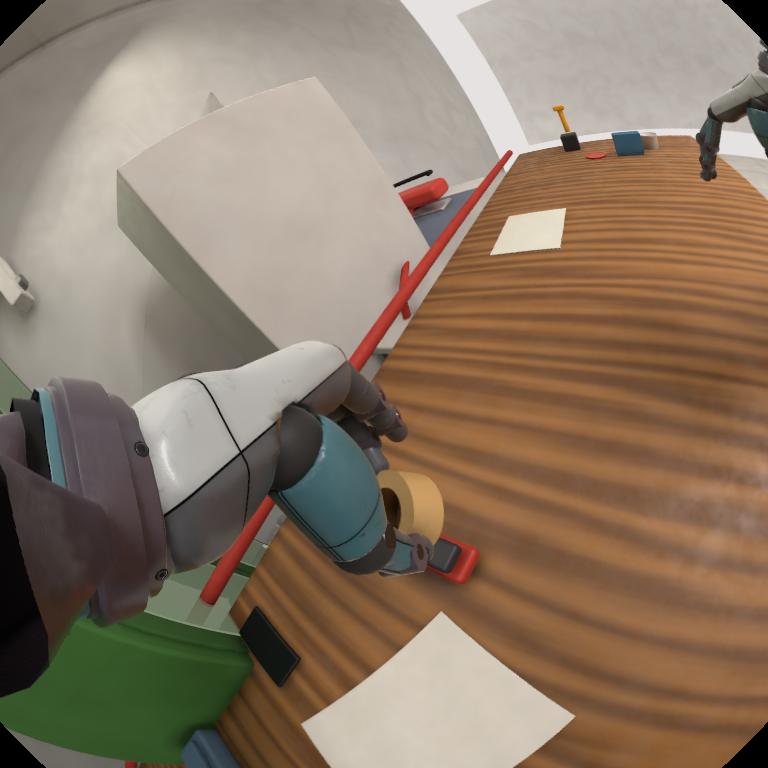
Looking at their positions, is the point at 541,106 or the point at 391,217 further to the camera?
the point at 541,106

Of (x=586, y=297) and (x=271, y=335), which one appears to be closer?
(x=586, y=297)

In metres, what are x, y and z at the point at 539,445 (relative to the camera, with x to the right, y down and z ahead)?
(0.214, 0.085, 0.381)

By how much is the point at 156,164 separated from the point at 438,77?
3502 mm

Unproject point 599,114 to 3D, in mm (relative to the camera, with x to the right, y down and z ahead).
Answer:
(3721, -4653, 2890)

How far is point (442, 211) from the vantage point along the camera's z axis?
138.0 cm

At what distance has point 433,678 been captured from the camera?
242mm

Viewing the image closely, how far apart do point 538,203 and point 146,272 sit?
1.482 m

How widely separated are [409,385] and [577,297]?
15.03 inches

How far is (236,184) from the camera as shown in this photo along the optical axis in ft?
1.839

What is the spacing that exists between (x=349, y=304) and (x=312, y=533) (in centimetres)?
79.9

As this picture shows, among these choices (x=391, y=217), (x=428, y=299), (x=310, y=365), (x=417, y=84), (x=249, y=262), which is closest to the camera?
(x=310, y=365)

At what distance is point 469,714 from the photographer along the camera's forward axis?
189 mm

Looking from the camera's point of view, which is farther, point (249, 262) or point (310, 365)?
point (249, 262)

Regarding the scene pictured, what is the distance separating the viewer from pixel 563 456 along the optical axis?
13.82 inches

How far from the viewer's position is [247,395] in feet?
0.278

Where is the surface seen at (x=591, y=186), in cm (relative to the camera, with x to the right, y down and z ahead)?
(71.2, -67.8, 73.4)

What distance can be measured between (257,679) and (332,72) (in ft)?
9.240

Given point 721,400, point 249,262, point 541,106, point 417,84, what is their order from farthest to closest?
1. point 541,106
2. point 417,84
3. point 249,262
4. point 721,400

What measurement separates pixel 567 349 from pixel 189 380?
0.522 m

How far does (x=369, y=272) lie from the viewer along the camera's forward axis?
34.91 inches

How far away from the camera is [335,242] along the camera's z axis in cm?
78.7

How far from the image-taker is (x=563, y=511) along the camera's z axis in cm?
30.7
